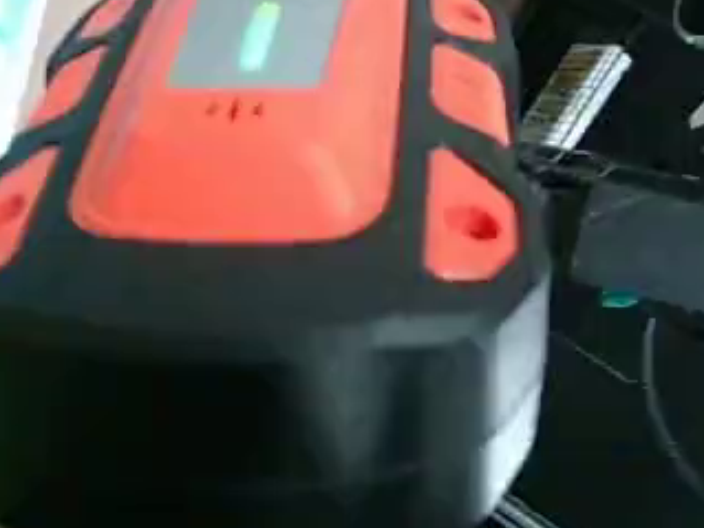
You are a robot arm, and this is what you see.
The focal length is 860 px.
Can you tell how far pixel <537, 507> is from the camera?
141.1 cm
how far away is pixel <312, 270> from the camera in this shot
7.3 cm
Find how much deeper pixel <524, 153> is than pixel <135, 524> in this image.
19.9 cm
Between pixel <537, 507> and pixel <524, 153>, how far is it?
124.1 cm
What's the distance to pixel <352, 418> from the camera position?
7.1 cm
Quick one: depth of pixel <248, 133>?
8.5 cm
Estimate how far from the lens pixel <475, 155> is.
8.8 cm
